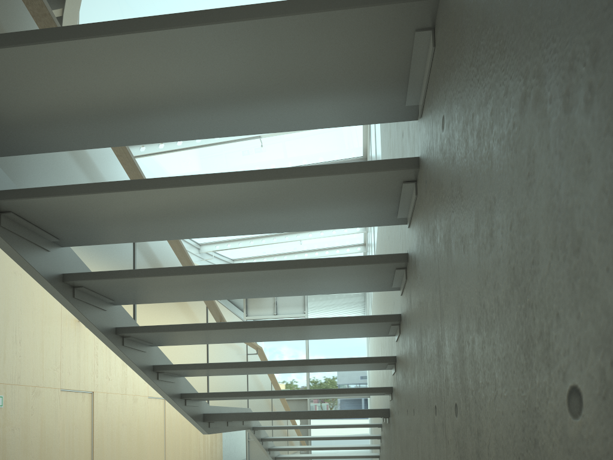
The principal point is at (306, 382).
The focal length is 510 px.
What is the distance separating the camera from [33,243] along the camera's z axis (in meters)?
2.06

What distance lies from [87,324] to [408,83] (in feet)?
5.98

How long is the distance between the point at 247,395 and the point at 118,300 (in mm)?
1238

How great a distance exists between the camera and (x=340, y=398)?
1583 centimetres

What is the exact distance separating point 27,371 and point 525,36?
746 cm

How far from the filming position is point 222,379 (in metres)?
4.86

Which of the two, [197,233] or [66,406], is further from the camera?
[66,406]

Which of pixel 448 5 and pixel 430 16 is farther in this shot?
pixel 430 16

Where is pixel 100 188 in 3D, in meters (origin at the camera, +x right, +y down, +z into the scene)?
(-0.71, -0.66, 1.74)

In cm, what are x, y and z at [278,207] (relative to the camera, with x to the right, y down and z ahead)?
(-11, -65, 190)

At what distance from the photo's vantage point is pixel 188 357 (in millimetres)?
3934

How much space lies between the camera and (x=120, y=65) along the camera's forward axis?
1344mm

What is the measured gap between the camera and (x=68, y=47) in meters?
1.28

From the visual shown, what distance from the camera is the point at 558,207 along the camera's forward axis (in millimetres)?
511

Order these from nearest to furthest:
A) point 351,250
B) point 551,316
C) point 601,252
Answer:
point 601,252 → point 551,316 → point 351,250

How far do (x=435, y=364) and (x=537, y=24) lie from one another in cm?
93

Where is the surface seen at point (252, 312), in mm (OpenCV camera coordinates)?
(-1748, -2256, 16410)

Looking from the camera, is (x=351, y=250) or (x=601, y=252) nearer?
(x=601, y=252)

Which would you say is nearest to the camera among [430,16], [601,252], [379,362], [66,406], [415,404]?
[601,252]

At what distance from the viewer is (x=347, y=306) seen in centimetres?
1602

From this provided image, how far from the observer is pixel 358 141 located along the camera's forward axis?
8643 millimetres

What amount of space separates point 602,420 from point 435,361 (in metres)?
0.99

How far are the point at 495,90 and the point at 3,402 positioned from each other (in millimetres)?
7019
